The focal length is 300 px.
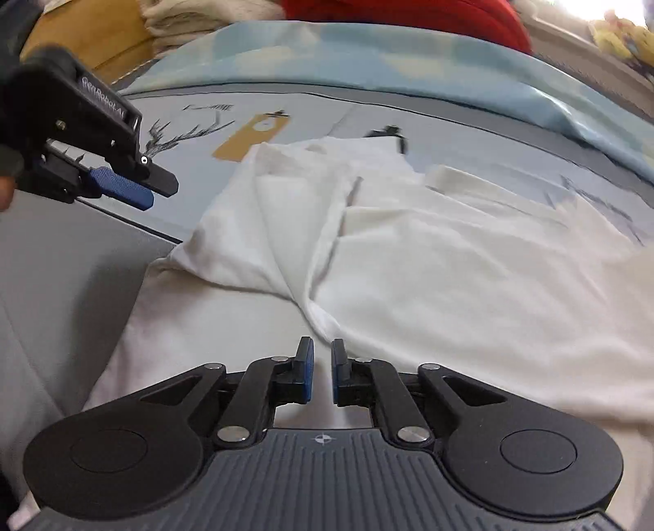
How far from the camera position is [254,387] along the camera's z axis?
0.080m

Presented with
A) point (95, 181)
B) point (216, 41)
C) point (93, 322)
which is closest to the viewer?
point (95, 181)

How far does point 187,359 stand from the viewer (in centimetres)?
20.0

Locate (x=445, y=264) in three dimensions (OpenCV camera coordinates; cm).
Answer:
(9.3, -0.7, 22.4)

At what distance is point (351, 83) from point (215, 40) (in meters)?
0.454

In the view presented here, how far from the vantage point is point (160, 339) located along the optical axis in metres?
0.210

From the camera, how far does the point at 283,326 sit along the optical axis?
0.205 m

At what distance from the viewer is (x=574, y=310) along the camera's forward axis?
197 mm

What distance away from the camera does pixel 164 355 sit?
202 millimetres

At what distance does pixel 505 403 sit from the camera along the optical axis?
62 millimetres

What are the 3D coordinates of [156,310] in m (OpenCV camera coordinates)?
(-0.139, 0.030, 0.225)

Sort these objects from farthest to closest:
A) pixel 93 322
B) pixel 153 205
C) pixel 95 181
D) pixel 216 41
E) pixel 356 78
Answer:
pixel 216 41 > pixel 356 78 > pixel 153 205 > pixel 93 322 > pixel 95 181

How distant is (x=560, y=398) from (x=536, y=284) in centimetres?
10.0

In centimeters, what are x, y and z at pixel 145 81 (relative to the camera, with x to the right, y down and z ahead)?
(-51.1, -55.2, 63.3)

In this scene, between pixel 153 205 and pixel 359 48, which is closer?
pixel 153 205

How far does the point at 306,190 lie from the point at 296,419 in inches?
7.65

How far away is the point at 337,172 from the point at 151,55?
44.01 inches

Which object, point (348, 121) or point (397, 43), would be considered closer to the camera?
point (348, 121)

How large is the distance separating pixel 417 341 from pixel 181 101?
61.8cm

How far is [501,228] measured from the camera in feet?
0.817

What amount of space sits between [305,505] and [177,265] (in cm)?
23.6

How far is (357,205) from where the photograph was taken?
26.2cm

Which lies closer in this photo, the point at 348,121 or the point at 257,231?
the point at 257,231
